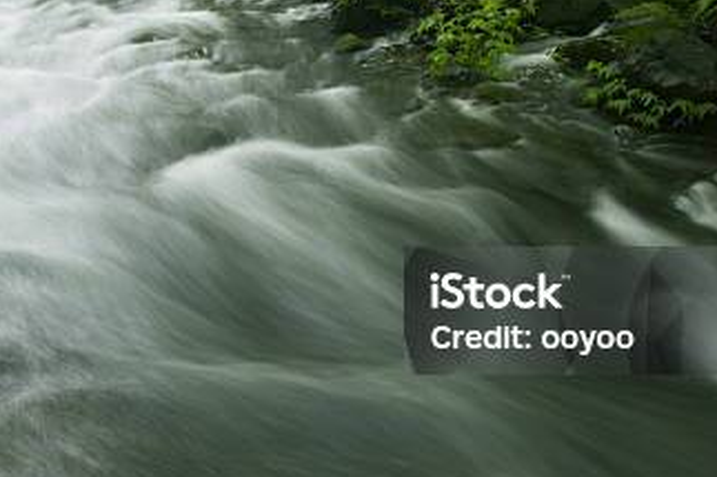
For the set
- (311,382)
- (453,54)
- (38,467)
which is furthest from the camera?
(453,54)

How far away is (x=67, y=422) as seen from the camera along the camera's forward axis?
3.10 metres

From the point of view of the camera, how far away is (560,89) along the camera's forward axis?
680cm

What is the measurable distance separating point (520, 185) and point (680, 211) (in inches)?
38.1

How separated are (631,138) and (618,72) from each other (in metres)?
0.73

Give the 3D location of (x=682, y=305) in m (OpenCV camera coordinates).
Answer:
(1.45, 0.29, 3.87)

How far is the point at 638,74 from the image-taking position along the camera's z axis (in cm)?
629

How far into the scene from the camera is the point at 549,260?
439 cm

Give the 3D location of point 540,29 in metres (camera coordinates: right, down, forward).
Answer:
(1.74, -2.02, 7.87)

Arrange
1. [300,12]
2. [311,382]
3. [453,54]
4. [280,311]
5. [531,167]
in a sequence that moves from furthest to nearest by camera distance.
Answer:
[300,12] → [453,54] → [531,167] → [280,311] → [311,382]

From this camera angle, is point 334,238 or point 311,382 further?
point 334,238

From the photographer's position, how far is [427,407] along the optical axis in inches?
131

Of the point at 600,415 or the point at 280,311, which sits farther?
the point at 280,311

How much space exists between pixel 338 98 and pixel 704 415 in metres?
4.45

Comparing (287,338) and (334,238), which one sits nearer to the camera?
(287,338)

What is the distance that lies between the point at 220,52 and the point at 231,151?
2808mm

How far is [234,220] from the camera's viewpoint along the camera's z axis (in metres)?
5.02

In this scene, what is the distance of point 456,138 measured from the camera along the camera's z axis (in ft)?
20.2

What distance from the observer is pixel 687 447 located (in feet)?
10.5

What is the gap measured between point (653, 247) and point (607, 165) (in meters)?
1.12

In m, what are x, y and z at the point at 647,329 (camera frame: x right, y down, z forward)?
(1.24, 0.38, 3.71)

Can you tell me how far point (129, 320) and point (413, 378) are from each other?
1440 millimetres

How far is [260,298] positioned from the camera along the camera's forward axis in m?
4.29
